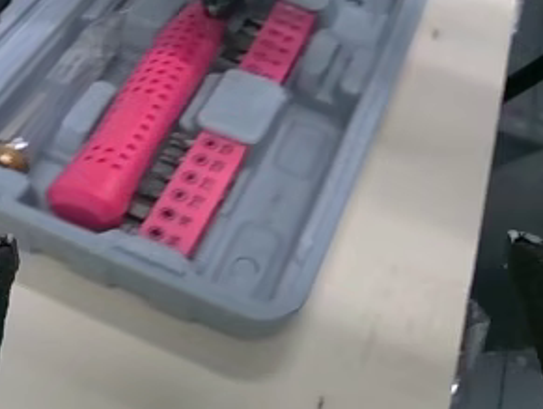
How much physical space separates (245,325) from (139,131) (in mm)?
68

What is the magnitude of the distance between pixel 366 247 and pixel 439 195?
0.04 meters

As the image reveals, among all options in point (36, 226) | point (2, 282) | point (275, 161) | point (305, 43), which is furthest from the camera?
point (305, 43)

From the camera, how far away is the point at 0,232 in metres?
0.21

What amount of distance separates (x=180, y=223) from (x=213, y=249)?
0.01m

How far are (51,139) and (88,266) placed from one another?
4.8 cm

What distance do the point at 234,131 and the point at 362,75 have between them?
6.1 cm

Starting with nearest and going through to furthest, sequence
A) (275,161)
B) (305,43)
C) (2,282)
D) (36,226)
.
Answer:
1. (2,282)
2. (36,226)
3. (275,161)
4. (305,43)

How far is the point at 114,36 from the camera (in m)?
0.26

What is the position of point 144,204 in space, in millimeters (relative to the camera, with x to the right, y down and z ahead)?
(-38, 0, 218)

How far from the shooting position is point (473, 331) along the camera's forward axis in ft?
0.73

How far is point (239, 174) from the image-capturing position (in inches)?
9.05

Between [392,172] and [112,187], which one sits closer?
[112,187]

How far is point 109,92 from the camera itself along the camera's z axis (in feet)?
0.79

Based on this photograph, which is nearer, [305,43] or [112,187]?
[112,187]

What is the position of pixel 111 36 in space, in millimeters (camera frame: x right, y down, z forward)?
(-57, -59, 256)

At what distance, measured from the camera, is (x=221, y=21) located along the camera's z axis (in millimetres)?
267

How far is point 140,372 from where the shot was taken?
19.3cm

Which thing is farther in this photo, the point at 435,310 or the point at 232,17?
the point at 232,17

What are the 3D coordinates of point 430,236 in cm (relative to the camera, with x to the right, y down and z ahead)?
(4.9, 1.0, 23.8)

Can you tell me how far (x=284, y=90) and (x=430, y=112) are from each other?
0.186ft

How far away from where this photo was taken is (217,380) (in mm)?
195

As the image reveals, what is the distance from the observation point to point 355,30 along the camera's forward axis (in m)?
0.28
